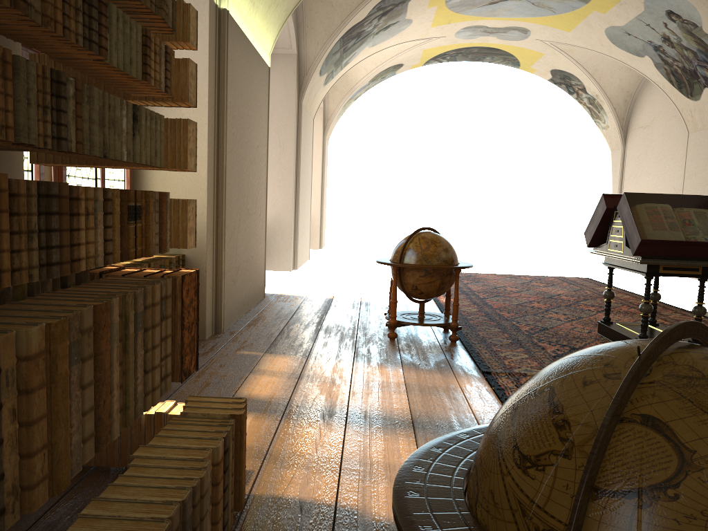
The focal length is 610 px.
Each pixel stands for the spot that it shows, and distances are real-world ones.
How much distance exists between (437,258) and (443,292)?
1.76ft

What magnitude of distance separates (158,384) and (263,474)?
1179 mm

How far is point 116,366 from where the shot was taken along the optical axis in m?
2.47

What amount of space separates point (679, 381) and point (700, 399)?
59 mm

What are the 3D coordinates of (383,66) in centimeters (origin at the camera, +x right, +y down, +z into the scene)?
(104, -745, 2165)

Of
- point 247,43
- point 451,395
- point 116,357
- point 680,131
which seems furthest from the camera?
point 680,131

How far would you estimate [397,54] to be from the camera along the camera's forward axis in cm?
2097

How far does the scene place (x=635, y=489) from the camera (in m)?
1.13

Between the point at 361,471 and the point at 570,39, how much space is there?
1881 cm

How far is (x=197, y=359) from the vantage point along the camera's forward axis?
3.53 meters

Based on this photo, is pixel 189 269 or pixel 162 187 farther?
pixel 162 187

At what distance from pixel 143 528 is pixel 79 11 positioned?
1745mm

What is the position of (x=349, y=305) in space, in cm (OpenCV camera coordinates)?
(-8, 47, 1043)

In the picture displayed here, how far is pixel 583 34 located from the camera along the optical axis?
18.5 meters

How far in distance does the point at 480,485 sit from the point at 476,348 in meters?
6.13

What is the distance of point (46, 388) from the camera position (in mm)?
1951

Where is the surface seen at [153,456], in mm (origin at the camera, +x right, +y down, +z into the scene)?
(-863, 771, 2643)

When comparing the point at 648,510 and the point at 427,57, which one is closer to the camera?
the point at 648,510

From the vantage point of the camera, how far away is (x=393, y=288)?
7.76 meters

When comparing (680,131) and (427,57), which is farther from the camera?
(427,57)

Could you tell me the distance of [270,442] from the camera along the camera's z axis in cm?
433

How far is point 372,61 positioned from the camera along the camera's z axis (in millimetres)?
21229

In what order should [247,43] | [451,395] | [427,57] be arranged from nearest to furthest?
[451,395], [247,43], [427,57]
